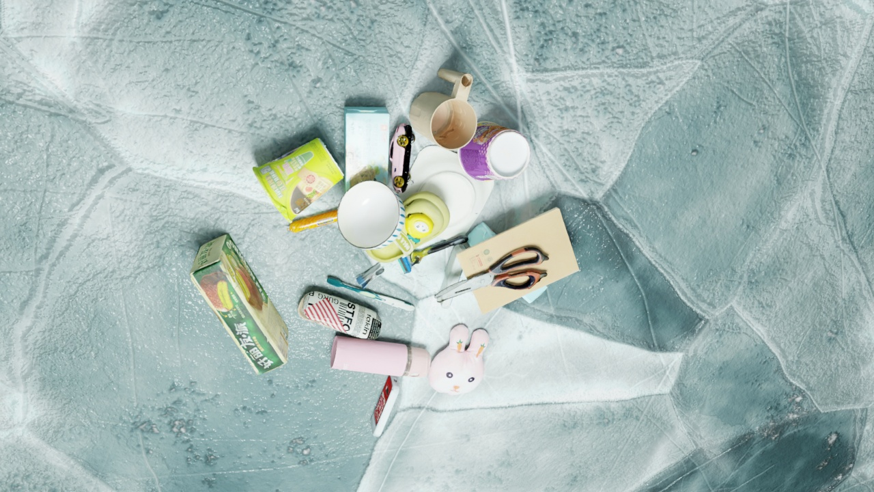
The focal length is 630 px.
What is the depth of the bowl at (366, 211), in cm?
106.8
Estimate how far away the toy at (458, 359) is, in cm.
132.3
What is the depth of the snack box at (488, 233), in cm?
122.4
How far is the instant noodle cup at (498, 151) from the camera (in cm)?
109.6
